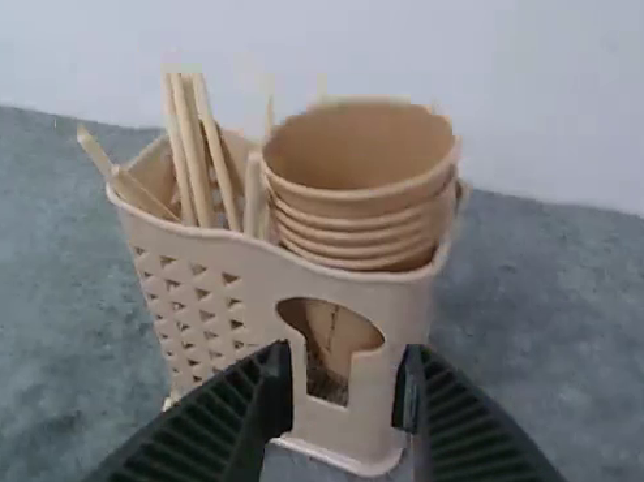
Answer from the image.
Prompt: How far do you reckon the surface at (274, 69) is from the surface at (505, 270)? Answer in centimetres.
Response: Roughly 25.0 centimeters

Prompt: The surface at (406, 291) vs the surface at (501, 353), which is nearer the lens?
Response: The surface at (406, 291)

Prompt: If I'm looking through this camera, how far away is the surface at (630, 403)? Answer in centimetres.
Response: Roughly 34.3 centimeters

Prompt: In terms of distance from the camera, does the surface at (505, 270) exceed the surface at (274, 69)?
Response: Nope

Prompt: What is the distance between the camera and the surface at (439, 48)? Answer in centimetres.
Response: Roughly 44.1 centimeters

